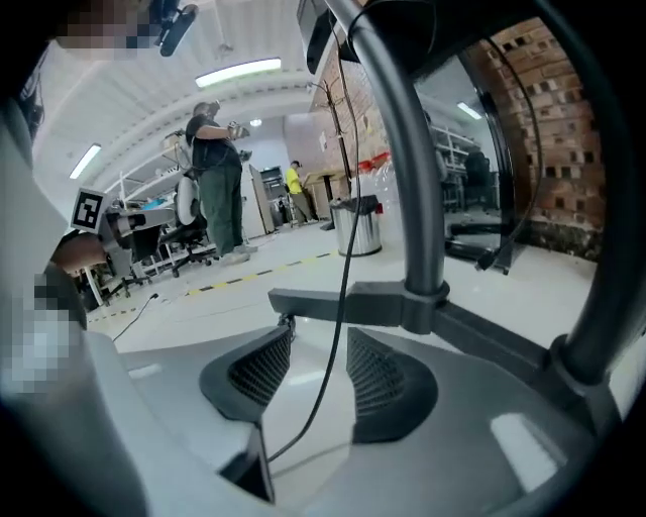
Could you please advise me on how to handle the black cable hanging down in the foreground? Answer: Please move it aside gently, without pulling hard or letting it get pinched in the gripper.
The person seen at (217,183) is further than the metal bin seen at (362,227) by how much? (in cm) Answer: That's about 28.5 cm.
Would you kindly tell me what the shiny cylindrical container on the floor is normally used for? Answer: It appears to be a bin, which is normally used for holding rubbish.
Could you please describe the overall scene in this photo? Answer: This is a wide-angle view of a bright indoor workspace with a pale floor, ceiling lights and a brick wall on the right. People are standing in the background near shelving and office chairs. Dark metal tubes and a hanging cable fill much of the foreground, along with the grey gripper jaws.
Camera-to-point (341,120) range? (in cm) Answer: Close to 153.7 cm.
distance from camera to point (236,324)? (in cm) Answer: The camera is 39.3 cm from point (236,324).
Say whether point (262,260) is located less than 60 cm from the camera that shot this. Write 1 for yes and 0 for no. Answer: 0
